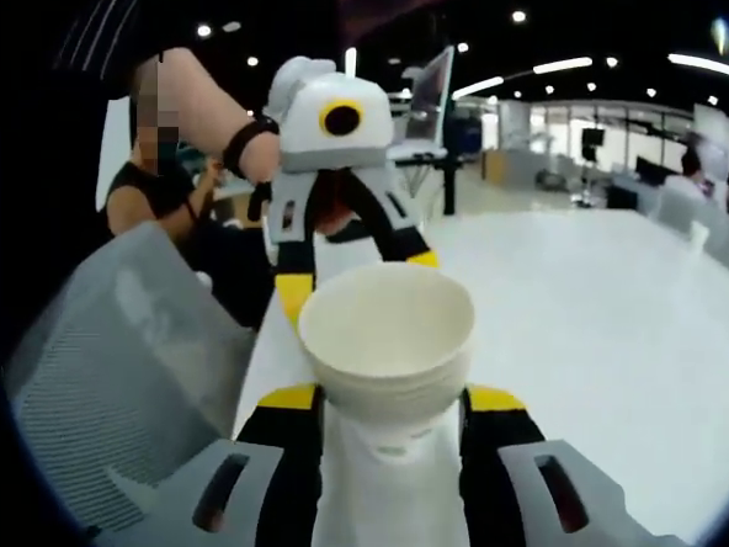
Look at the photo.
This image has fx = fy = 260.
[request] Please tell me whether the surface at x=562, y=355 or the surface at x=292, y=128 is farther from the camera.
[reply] The surface at x=562, y=355
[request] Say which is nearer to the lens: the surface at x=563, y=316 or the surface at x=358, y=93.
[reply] The surface at x=358, y=93
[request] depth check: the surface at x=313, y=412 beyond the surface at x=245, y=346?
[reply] No
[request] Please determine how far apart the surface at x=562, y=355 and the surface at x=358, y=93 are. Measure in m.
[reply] Around 0.270 meters
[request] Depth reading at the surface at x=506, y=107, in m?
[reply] Around 4.049 meters
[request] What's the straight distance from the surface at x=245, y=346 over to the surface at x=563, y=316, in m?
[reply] Around 0.373 meters
